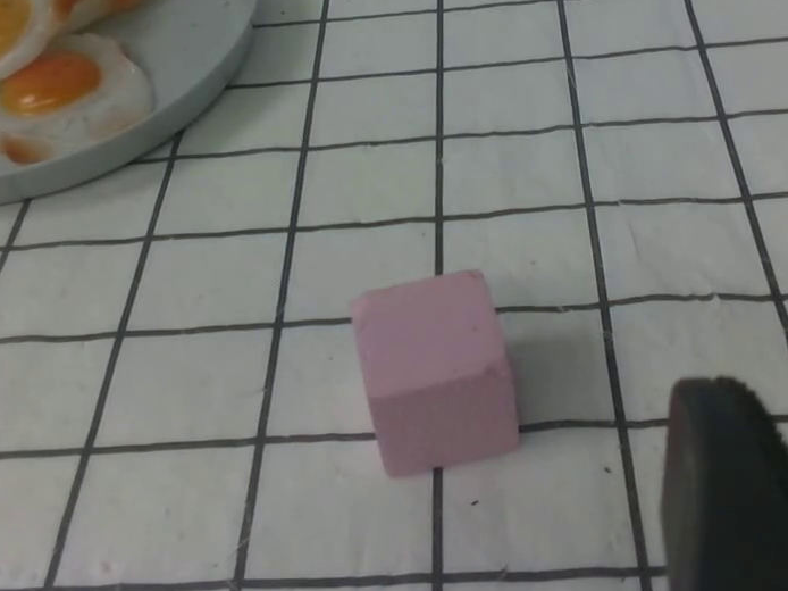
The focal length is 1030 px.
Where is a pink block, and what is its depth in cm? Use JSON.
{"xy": [427, 327], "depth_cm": 25.1}
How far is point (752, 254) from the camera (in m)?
0.301
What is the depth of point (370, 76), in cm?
38.6
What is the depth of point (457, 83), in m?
0.377
